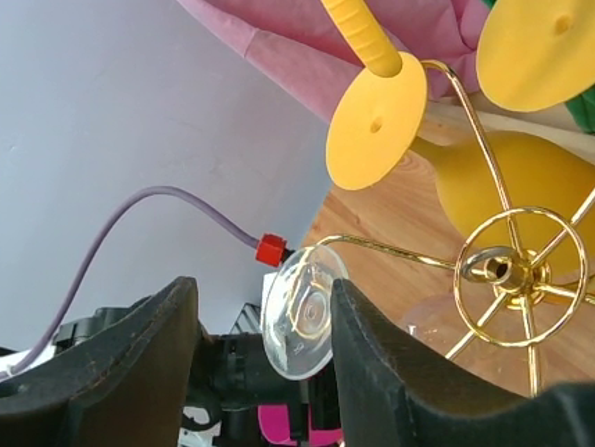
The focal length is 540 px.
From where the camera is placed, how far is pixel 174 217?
0.916 metres

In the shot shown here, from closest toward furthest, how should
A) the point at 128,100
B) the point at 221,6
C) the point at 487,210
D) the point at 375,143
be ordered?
the point at 375,143, the point at 487,210, the point at 221,6, the point at 128,100

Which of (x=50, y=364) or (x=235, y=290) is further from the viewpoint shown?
(x=235, y=290)

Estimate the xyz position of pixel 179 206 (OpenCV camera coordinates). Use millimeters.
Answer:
(-200, -29, 912)

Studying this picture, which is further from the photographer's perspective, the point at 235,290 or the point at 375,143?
the point at 235,290

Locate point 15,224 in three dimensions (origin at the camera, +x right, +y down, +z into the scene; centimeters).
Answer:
(-43.2, 0.1, 81.3)

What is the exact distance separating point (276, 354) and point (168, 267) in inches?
27.46

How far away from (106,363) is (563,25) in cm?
20.4

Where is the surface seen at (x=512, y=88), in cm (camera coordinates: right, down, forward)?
(8.5, -5.4, 21.5)

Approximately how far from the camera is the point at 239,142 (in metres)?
0.911

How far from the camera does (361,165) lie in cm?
27.9

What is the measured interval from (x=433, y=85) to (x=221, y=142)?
36.9 centimetres

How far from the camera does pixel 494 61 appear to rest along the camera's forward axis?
22.9 centimetres

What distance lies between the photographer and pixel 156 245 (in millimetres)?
922

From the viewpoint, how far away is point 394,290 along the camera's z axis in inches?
28.65

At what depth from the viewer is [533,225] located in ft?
0.884

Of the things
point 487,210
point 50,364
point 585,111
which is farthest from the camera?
point 585,111

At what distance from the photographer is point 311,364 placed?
0.266m

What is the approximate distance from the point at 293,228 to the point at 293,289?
726 mm

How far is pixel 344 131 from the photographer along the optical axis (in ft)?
0.987

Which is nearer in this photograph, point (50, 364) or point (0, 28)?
point (50, 364)

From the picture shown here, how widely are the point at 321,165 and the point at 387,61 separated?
79.1 cm

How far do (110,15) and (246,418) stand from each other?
1.913 feet
